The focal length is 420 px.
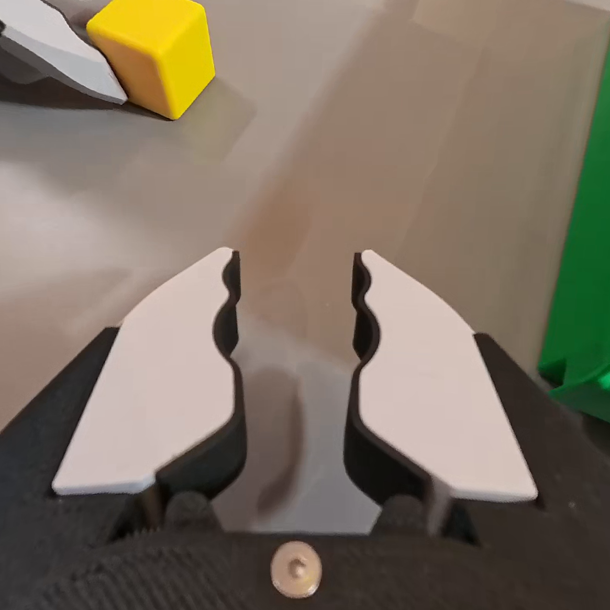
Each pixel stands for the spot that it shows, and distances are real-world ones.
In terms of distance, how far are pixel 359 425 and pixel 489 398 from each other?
2.6cm

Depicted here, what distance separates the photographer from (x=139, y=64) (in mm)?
192

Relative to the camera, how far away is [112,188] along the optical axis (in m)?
0.203

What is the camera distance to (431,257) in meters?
0.199

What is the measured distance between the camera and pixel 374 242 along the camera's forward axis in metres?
0.200

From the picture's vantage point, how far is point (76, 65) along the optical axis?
0.622 feet

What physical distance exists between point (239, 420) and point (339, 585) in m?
0.031

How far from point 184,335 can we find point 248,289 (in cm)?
9.7

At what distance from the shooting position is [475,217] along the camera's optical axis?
20.8 centimetres

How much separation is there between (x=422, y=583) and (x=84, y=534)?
4.4cm

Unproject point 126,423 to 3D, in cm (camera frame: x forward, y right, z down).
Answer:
(7.4, -3.1, 2.0)

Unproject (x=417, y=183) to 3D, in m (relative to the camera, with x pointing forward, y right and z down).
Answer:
(0.214, 0.058, -0.063)

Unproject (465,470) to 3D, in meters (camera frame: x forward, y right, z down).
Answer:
(0.068, 0.025, 0.026)

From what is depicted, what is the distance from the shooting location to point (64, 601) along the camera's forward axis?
49 mm

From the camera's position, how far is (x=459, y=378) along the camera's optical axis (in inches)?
3.32

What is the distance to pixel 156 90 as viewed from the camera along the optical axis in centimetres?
20.3
